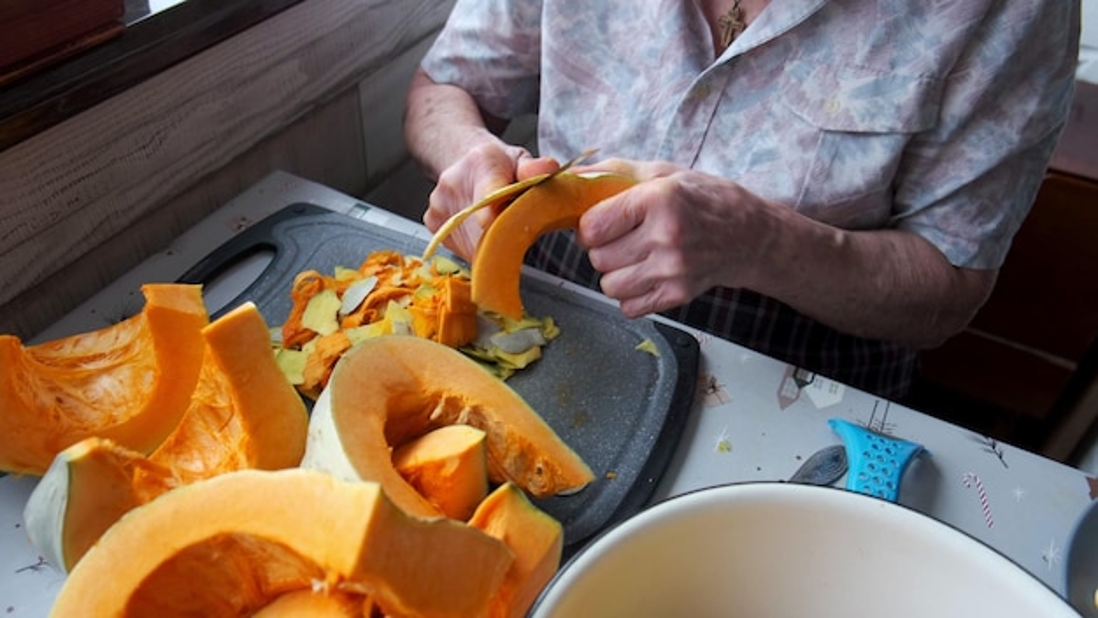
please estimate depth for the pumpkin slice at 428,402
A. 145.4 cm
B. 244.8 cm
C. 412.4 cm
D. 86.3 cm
D
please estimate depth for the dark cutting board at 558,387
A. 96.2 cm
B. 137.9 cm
A
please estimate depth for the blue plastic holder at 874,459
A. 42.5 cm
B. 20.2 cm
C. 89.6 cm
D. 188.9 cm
C
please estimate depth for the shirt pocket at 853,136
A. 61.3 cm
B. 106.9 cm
B
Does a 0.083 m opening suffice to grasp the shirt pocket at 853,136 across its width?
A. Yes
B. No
B
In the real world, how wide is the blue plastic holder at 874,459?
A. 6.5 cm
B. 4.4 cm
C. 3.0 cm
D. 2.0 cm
A
